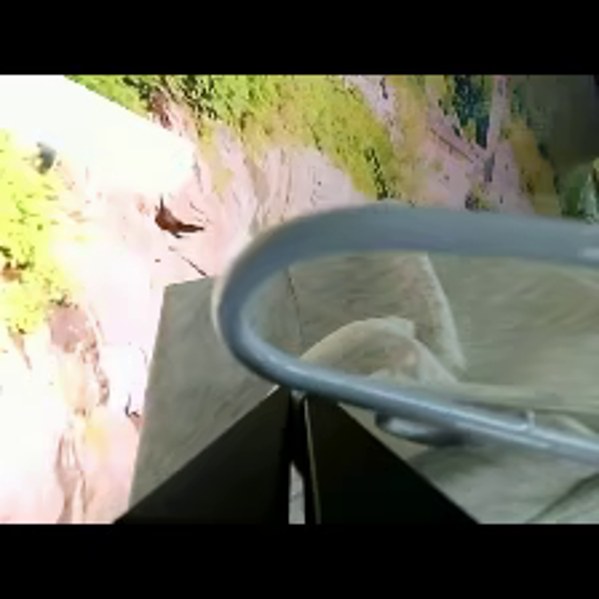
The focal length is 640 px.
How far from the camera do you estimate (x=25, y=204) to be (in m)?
0.309

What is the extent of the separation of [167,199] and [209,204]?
0.031 meters

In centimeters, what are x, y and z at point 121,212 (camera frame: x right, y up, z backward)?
(-8.4, 5.2, -34.1)

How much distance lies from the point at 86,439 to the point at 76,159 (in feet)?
0.469

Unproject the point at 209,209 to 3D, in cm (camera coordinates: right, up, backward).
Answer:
(-4.1, 5.9, -38.3)

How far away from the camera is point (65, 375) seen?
12.61 inches

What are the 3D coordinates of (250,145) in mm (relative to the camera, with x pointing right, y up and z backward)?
(-18, 104, -407)

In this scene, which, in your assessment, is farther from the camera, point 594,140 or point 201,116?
point 594,140

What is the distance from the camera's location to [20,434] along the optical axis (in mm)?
306

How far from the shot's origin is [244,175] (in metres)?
0.403

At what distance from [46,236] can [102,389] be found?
0.270 feet

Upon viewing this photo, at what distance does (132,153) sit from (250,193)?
8.6 centimetres

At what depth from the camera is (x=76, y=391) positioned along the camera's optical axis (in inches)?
12.74

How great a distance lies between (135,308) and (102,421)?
61 mm

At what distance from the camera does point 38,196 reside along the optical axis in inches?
12.33

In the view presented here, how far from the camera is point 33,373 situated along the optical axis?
1.018 feet

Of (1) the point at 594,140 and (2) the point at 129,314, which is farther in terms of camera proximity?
(1) the point at 594,140

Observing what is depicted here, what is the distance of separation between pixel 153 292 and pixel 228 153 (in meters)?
0.102

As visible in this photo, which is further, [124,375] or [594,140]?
[594,140]

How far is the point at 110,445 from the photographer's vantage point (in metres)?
0.336

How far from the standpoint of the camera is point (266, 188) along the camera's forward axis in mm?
417
